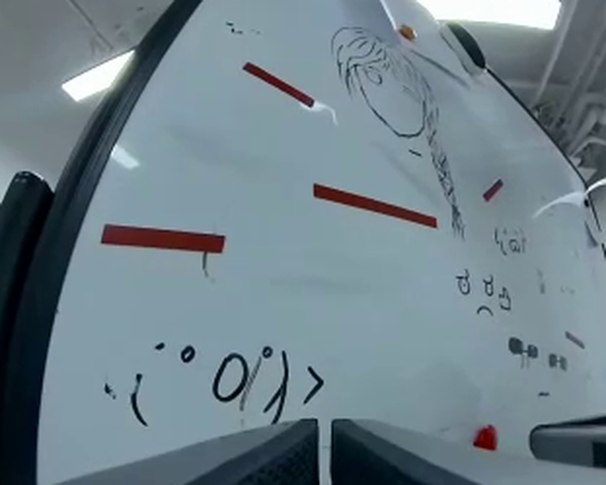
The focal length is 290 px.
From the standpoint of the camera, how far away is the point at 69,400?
0.102m

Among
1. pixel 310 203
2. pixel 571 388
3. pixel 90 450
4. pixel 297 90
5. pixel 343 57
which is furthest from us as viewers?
pixel 571 388

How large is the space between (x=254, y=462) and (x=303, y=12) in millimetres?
384

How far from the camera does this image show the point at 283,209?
18.8cm

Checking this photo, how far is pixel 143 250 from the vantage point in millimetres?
142

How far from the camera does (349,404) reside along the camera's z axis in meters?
0.161

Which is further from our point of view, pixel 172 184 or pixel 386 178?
pixel 386 178

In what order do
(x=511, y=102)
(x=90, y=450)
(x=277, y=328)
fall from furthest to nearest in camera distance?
(x=511, y=102), (x=277, y=328), (x=90, y=450)

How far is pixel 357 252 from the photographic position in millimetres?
203

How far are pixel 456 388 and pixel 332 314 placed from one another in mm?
134

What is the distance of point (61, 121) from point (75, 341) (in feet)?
11.340

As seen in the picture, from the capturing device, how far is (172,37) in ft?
0.648

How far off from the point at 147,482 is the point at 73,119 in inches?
138.99

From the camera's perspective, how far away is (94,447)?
99 millimetres

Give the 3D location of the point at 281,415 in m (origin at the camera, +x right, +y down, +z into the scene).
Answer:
(-0.012, 0.093, 0.142)

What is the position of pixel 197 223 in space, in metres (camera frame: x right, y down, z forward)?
(-0.058, -0.011, 0.160)

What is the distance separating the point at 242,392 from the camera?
0.138 m

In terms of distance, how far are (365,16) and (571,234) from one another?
588 millimetres

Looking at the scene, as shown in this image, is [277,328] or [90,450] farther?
[277,328]

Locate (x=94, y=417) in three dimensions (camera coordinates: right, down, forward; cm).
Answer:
(-9.6, 7.7, 10.4)

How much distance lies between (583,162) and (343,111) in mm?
3206

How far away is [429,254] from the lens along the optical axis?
0.239 metres

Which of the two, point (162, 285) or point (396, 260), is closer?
point (162, 285)
